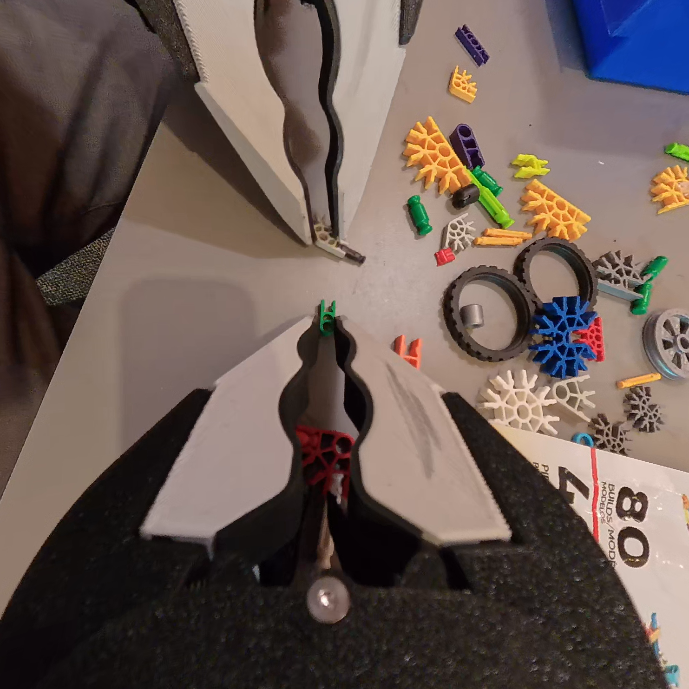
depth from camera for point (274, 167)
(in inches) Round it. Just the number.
5
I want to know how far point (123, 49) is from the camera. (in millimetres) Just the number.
288
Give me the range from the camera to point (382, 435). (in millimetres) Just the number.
83
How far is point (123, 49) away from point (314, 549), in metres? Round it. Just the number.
0.37
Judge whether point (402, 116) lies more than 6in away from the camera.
yes
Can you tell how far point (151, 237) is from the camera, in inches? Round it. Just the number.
6
